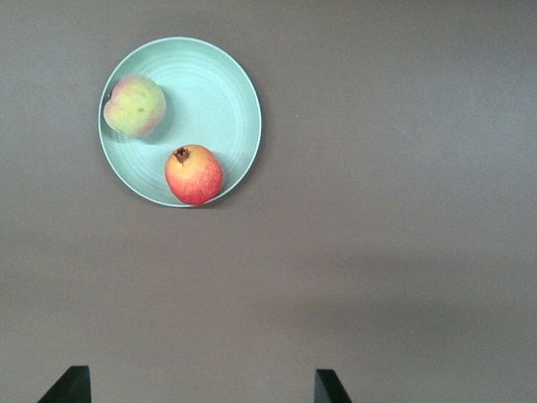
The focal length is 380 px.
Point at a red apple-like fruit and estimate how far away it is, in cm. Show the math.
Location: (195, 173)
Opposite edges: (177, 150), (210, 199)
Size in pixels = sqrt((210 - 177)**2 + (199 - 150)**2) = 59 px
Physical size ~ 7.7 cm
Depth = focal length * physical size / size in pixels = 380 * 7.7 / 59 = 49.6 cm
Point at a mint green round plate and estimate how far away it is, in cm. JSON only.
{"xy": [218, 97], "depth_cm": 53.8}
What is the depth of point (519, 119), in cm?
53.4
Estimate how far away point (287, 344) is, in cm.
61.6
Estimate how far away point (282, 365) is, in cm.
62.5
